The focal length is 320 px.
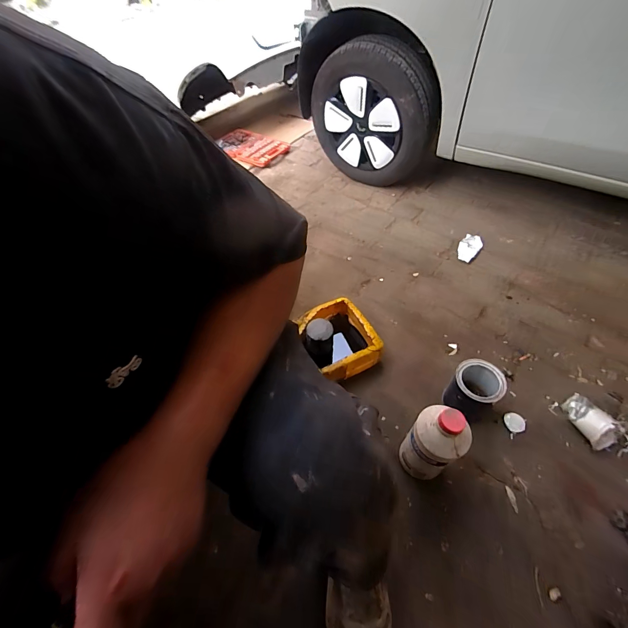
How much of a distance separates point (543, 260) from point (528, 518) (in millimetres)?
830

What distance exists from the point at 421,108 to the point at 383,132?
0.170 metres

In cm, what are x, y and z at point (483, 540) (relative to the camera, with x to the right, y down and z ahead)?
(33.2, 44.2, 63.1)

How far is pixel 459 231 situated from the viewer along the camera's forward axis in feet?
4.057

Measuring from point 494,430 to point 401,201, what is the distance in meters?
0.998

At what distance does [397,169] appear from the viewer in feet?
4.531

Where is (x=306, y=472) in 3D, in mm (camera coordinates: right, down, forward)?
(-5, 122, 249)

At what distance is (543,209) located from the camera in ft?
4.248

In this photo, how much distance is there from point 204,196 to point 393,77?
47.71 inches

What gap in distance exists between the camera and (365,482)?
26.1 cm

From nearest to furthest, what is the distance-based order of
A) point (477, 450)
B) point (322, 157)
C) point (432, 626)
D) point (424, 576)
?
point (432, 626), point (424, 576), point (477, 450), point (322, 157)

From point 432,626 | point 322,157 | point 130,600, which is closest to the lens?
point 130,600

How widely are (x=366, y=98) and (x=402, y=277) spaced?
68.9cm

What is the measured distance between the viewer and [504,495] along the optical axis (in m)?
0.677

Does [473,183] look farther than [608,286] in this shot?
Yes

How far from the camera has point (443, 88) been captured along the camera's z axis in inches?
40.93

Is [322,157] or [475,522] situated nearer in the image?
[475,522]

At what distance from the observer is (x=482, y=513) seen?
66.3cm

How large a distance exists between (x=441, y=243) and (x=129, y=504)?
123.2 cm

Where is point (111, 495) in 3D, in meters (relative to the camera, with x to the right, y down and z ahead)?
(-0.133, 0.120, 0.213)

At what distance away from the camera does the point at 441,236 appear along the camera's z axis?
123.5cm

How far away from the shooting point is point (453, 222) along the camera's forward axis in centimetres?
127.8

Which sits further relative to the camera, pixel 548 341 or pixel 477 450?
pixel 548 341
